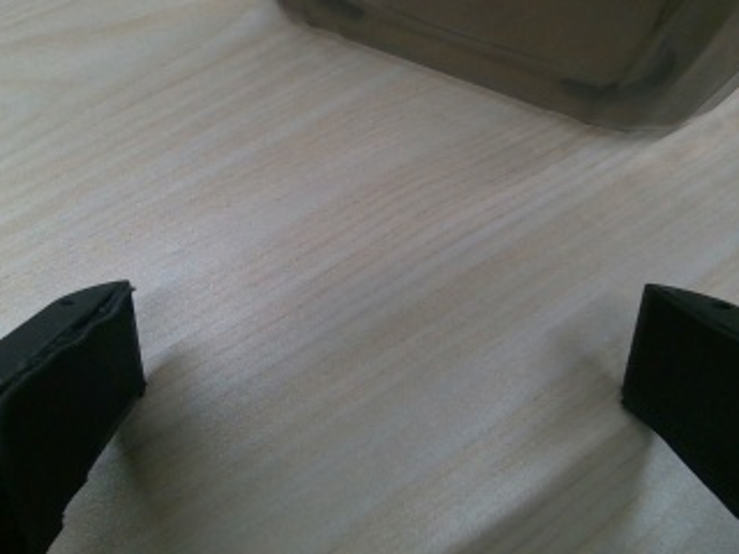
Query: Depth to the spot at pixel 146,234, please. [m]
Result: The distance between the lens and the spot at pixel 146,234 is 0.112 meters.
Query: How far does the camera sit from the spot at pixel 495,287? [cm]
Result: The spot at pixel 495,287 is at a depth of 11.1 centimeters.
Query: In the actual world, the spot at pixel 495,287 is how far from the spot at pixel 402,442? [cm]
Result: The segment joining the spot at pixel 495,287 and the spot at pixel 402,442 has a length of 3.9 centimeters.
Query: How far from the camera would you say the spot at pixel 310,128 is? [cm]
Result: In this image, the depth of the spot at pixel 310,128 is roughly 12.7 centimeters.
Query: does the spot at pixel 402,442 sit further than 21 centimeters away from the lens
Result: no
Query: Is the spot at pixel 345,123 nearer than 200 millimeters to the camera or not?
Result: yes
